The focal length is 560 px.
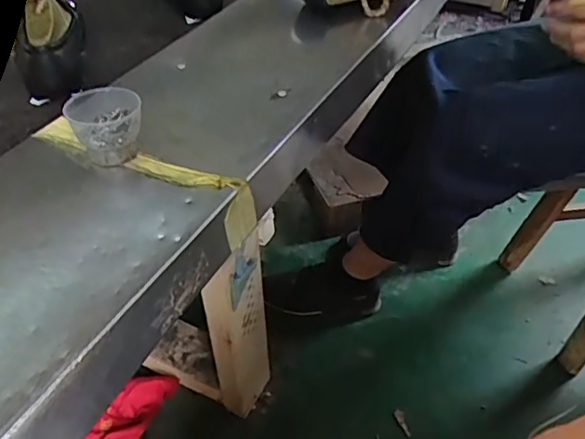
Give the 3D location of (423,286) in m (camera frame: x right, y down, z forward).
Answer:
(0.301, 0.153, 1.295)

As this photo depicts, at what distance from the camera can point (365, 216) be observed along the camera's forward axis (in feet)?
4.513

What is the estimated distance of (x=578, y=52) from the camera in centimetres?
77.4

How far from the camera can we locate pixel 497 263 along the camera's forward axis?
1325mm

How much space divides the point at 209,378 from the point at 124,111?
0.670 metres

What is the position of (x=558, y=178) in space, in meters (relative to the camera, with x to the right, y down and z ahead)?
(0.410, -0.064, 0.869)

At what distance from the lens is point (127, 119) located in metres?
0.501

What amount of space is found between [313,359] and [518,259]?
53.6cm

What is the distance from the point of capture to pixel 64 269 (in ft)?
1.362

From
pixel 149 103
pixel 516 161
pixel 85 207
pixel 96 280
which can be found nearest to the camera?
pixel 96 280

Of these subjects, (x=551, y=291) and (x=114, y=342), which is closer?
(x=114, y=342)

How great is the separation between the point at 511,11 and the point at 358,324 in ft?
5.388

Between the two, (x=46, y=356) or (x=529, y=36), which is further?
(x=529, y=36)

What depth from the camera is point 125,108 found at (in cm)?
50.8

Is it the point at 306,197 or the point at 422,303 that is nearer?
the point at 422,303

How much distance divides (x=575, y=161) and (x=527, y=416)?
20.68 inches

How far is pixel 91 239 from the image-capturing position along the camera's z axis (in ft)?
1.431

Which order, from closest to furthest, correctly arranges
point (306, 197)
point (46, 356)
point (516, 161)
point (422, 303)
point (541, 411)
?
point (46, 356)
point (516, 161)
point (541, 411)
point (422, 303)
point (306, 197)

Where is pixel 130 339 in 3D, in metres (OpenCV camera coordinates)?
(-0.112, 0.083, 0.392)

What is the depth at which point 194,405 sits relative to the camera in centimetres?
105.6

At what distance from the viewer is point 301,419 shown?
1.054 meters

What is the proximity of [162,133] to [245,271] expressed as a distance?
0.317 metres

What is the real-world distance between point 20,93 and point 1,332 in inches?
16.13
